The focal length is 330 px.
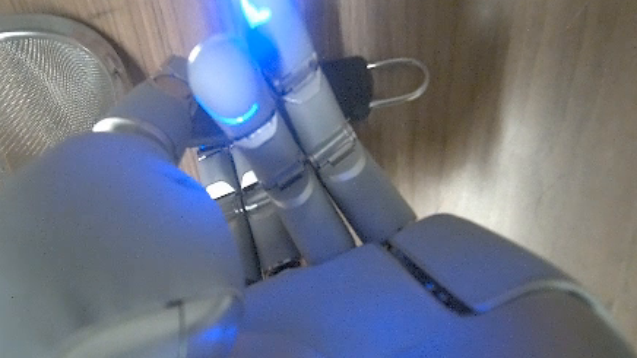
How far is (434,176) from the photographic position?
153 millimetres

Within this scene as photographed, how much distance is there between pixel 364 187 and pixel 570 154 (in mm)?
86

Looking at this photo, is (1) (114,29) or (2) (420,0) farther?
(1) (114,29)

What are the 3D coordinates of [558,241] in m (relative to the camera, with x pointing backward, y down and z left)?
(-0.147, 0.024, -0.097)

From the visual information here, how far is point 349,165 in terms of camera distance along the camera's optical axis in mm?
107

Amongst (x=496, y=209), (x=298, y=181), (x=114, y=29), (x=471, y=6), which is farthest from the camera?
(x=114, y=29)

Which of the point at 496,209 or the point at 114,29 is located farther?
the point at 114,29

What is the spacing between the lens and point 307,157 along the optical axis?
0.11 m

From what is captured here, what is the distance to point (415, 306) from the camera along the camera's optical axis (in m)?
0.06

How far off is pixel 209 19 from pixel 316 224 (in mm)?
118

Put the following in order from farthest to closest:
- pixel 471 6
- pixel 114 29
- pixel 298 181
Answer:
pixel 114 29 > pixel 471 6 > pixel 298 181

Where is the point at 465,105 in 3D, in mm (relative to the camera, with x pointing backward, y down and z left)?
(-141, -27, -58)

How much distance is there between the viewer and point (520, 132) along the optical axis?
13.8cm

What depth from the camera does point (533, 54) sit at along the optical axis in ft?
0.42

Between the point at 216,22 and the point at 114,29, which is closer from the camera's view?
the point at 216,22

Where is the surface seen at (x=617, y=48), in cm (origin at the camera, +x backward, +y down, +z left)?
(-12.2, -3.9, -9.7)

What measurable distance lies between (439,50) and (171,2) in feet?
0.43

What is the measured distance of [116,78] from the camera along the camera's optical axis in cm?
17.6

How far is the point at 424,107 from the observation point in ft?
0.48

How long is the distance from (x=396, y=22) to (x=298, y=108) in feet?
0.21

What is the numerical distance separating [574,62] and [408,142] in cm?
5.9

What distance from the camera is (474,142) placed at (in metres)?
0.14

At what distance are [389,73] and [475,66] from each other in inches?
1.24
